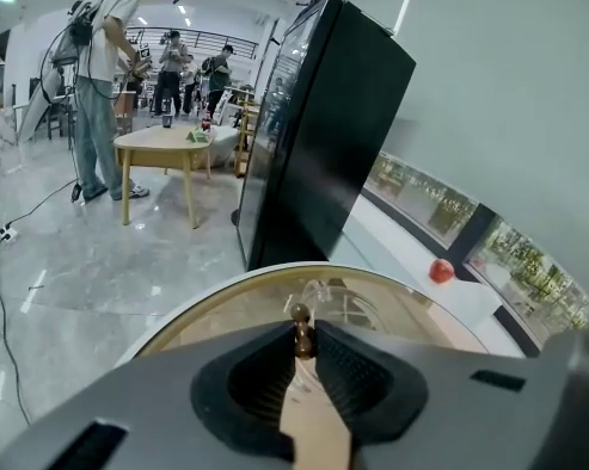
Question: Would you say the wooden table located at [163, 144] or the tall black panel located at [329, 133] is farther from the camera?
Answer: wooden table

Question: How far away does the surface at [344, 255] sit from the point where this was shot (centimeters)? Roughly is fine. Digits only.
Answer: 81

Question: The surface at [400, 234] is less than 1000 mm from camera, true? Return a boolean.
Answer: true

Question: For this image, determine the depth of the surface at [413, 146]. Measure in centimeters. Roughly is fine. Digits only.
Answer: 65

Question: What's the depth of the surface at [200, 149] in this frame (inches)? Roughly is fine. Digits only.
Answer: 31

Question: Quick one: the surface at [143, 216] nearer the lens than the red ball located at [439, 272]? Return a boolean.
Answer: false

